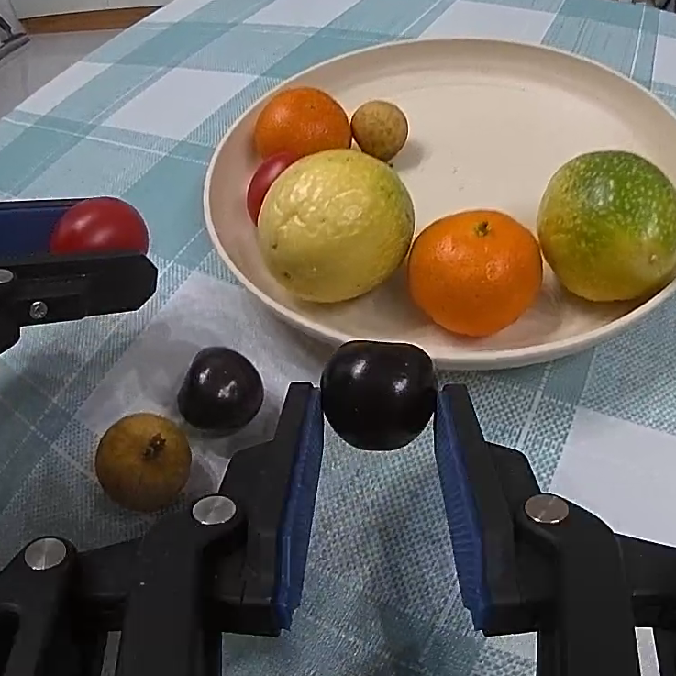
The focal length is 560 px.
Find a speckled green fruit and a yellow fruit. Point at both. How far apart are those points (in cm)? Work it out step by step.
Speckled green fruit: at (612, 217), depth ≈ 14.7 cm
Yellow fruit: at (382, 130), depth ≈ 22.9 cm
Gap across the image ≈ 7.6 cm
Depth gap = 22.9 - 14.7 = 8.2 cm
Straight-line distance = √(gap across the image² + depth gap²) = √(7.6² + 8.2²) = 11.2 cm
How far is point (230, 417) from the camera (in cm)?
15.4
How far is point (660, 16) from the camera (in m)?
0.35
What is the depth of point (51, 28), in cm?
188.3
